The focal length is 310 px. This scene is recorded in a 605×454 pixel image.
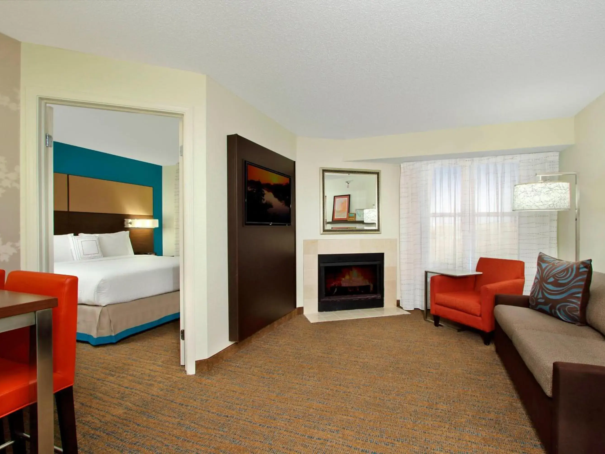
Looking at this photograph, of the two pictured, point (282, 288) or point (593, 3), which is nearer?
point (593, 3)

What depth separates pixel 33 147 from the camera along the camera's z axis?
7.50ft

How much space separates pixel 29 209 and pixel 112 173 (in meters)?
3.92

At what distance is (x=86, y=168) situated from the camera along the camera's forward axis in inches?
210

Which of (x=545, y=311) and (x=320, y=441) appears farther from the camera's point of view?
(x=545, y=311)

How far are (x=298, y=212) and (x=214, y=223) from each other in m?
1.74

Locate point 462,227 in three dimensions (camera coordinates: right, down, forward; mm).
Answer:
(2252, 8, 4194)

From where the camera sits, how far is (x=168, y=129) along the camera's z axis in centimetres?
436

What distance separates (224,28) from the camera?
1996mm

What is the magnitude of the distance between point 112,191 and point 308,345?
15.5ft

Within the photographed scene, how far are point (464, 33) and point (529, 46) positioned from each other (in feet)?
1.79

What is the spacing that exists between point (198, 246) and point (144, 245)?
4293mm

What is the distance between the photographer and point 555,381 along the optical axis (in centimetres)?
141

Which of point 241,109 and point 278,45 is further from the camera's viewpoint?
point 241,109

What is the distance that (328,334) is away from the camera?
137 inches

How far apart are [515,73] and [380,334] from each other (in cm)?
282

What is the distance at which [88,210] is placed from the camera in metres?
5.35

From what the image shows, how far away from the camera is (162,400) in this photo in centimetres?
221

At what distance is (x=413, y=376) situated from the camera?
96.3 inches

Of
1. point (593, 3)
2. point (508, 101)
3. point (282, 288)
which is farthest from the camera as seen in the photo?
point (282, 288)

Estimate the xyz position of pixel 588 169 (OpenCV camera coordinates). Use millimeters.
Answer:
(3013, -605, 3077)

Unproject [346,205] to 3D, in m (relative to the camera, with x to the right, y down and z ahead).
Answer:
(0.65, -0.31, 4.49)

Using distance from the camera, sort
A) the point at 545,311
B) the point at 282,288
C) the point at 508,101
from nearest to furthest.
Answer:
the point at 545,311 < the point at 508,101 < the point at 282,288
